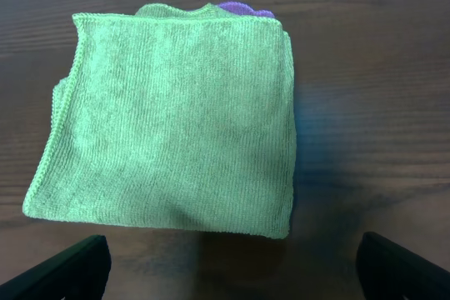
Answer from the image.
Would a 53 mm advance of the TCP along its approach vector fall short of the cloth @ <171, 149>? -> yes
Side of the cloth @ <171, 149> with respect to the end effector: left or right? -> left
